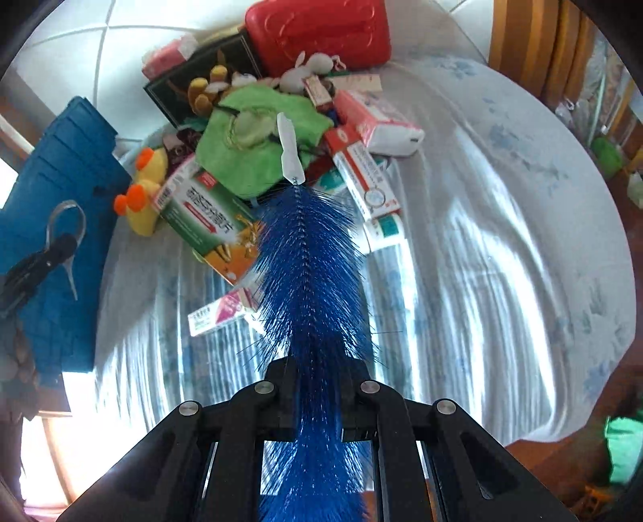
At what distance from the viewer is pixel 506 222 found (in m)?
0.248

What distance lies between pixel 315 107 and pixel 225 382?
403 mm

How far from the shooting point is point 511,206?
0.249 metres

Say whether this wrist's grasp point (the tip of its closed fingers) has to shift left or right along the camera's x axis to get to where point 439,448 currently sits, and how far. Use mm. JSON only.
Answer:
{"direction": "right", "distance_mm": 33}

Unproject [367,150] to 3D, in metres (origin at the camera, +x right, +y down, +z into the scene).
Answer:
(0.065, -0.159, 0.286)

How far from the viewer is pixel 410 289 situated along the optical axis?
0.256 m

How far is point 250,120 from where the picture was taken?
30.4cm

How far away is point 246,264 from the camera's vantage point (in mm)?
293

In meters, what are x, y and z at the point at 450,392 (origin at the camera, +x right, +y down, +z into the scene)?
(0.140, 0.125, 0.210)

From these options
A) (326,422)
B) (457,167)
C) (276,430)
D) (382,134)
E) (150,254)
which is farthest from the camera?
(150,254)

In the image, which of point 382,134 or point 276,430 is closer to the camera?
point 276,430

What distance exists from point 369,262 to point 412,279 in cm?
5.3

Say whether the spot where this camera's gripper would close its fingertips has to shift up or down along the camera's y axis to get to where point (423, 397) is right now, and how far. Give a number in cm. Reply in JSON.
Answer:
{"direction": "down", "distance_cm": 9.1}

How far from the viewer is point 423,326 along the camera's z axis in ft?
0.790

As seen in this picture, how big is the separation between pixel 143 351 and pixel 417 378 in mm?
391

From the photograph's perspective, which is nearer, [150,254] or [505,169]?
[505,169]

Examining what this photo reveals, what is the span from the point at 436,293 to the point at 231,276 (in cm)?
23.9

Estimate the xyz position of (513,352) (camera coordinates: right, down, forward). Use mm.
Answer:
(221, 88, 203)

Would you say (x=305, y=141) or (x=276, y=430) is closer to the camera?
(x=276, y=430)

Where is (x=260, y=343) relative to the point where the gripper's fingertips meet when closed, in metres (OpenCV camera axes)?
(-0.067, 0.045, 0.145)

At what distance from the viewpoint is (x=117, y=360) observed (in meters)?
0.318

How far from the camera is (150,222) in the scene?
1.190 ft

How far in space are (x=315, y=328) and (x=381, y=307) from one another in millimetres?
171

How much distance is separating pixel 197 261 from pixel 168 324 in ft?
0.343

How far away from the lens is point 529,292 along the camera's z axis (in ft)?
0.705

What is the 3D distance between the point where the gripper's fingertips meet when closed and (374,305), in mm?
145

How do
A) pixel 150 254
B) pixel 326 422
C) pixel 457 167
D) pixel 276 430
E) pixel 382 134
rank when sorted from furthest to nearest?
pixel 150 254, pixel 457 167, pixel 382 134, pixel 326 422, pixel 276 430
